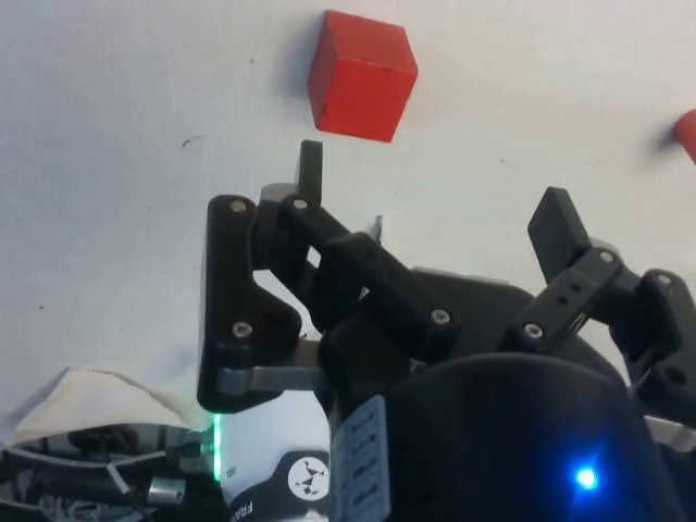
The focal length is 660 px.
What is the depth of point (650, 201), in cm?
54.9
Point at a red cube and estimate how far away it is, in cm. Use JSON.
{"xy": [361, 77], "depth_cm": 36.8}
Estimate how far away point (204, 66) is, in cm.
40.6
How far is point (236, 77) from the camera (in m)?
0.414
